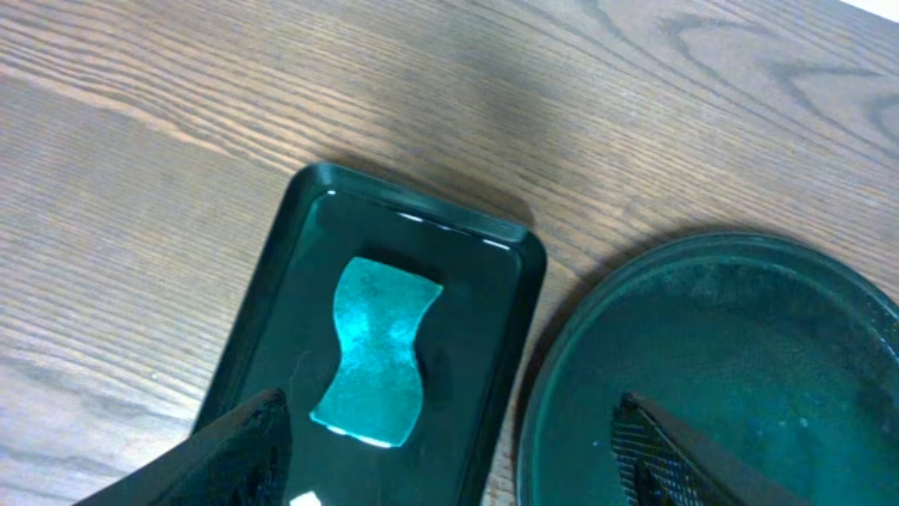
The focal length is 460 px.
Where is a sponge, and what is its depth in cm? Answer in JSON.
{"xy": [372, 350], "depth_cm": 30.8}
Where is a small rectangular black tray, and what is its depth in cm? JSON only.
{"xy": [492, 274], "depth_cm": 35.4}
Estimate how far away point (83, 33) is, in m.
0.358
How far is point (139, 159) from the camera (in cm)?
34.5
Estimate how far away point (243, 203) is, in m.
0.347
